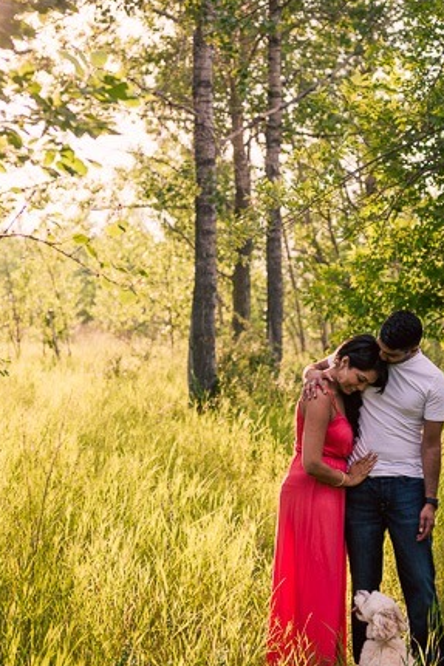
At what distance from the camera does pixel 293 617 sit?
4.81m

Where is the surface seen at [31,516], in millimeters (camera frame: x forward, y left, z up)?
(5642, 1260, -1211)

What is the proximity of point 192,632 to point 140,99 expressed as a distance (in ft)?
9.17

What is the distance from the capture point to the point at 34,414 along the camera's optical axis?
30.0ft

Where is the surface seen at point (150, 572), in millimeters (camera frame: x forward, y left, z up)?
(5343, 445, -1495)

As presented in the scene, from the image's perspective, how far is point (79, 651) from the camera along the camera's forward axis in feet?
14.2

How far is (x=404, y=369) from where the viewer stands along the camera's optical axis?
475 cm

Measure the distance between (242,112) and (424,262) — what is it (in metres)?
8.98

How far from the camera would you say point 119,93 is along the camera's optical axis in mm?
3030

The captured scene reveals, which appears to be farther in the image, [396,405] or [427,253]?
[427,253]

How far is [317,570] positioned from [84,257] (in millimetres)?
27898

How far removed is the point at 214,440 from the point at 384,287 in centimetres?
237

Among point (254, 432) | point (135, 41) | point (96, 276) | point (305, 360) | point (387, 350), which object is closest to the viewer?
point (96, 276)

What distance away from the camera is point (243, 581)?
5186 mm

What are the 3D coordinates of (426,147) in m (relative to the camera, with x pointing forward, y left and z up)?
(6.58, -1.62, 1.47)

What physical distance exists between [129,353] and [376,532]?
1237 cm

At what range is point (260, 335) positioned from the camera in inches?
553

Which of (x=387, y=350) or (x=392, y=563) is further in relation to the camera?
(x=392, y=563)

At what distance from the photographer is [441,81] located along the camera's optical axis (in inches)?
224

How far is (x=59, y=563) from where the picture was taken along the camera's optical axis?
5010 mm

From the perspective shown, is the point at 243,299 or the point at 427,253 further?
the point at 243,299

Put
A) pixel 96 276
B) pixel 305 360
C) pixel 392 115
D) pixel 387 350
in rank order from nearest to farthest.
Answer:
pixel 96 276 < pixel 387 350 < pixel 392 115 < pixel 305 360

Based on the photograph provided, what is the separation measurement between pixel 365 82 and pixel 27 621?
5.77m
